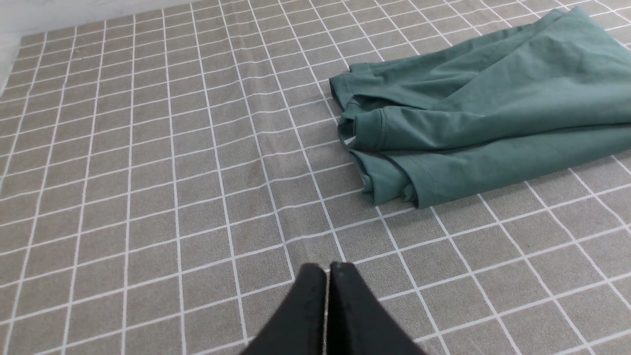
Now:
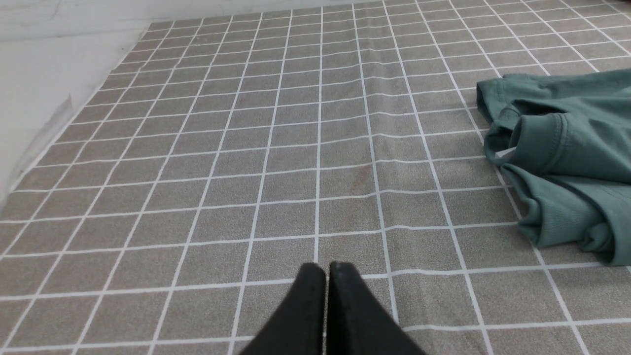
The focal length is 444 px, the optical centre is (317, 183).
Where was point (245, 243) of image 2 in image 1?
[174, 242]
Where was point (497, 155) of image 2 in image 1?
[345, 142]
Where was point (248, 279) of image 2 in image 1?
[183, 269]
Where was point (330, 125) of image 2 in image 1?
[221, 129]
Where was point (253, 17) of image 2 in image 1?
[126, 21]
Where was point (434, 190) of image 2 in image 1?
[307, 173]
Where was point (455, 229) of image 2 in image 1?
[324, 201]
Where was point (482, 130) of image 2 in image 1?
[337, 117]
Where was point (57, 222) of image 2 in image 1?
[6, 256]
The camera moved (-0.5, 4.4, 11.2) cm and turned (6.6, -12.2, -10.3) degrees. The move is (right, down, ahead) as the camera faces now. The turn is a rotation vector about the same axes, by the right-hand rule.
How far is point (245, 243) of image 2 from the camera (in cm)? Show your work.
Same point in image 1: (174, 242)
Lens distortion: small
With the camera's turn undone = (174, 242) rotated by (-6.6, 12.2, 10.3) degrees = (259, 273)
Parallax in y = 273 − 243 = 30 px
Pixels from centre = 273 − 183 = 90 px
Depth = (focal length × move down − pixels from centre × move ahead) / parallax = (444 × 4.4 − 90 × 11.2) / 30 = (1953.6 − 1008) / 30 = 945.6 / 30 = 31.5 cm
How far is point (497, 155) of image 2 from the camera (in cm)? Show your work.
Same point in image 1: (345, 142)
Lens distortion: small
With the camera's turn undone = (345, 142) rotated by (-6.6, 12.2, 10.3) degrees = (445, 207)
Parallax in x = 445 − 497 = -52 px
Pixels from centre = 445 − 317 = 128 px
Depth = (focal length × move right − pixels from centre × move ahead) / parallax = (444 × (-0.5) − 128 × 11.2) / (-52) = (-222 − 1433.6) / (-52) = -1655.6 / (-52) = 31.8 cm
